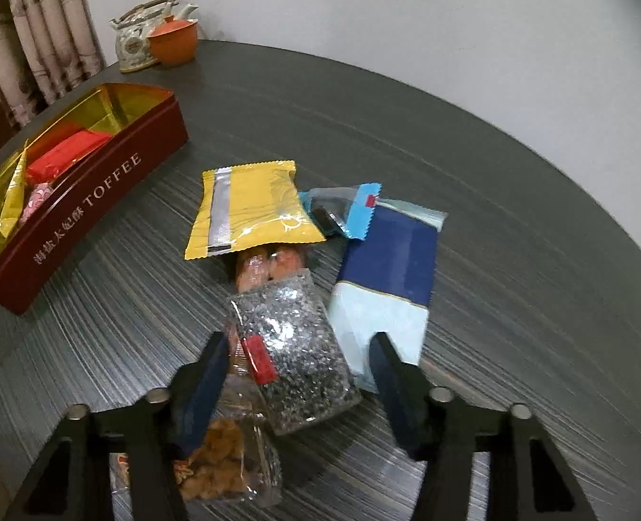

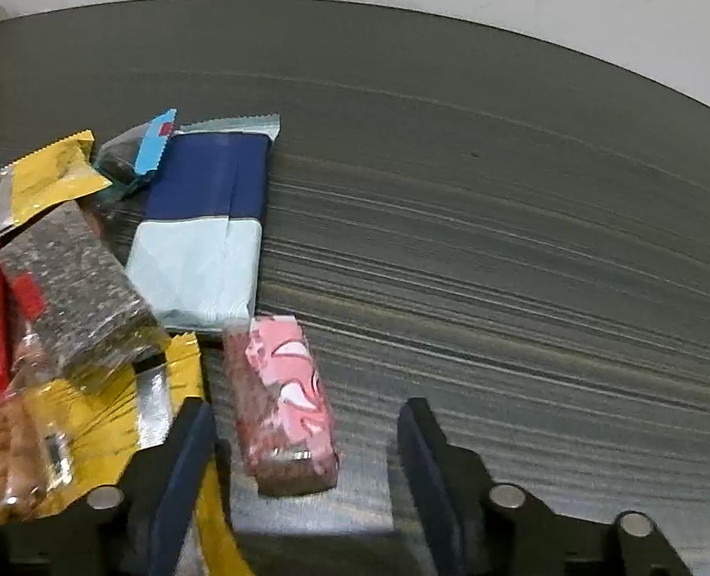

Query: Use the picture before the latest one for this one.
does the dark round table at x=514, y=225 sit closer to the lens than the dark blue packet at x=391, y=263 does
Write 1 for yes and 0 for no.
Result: 0
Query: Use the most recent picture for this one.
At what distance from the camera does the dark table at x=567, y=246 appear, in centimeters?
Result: 20.3 centimetres
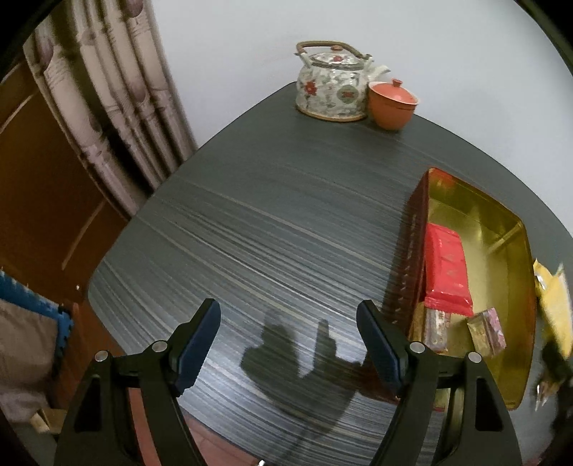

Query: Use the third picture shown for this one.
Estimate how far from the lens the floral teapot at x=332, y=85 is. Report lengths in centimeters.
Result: 27.1 centimetres
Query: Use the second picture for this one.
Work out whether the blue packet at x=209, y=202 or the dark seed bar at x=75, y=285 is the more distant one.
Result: the blue packet
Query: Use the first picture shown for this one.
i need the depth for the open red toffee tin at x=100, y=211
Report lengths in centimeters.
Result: 18.9 centimetres
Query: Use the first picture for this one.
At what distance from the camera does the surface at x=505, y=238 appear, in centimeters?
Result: 20.3 centimetres
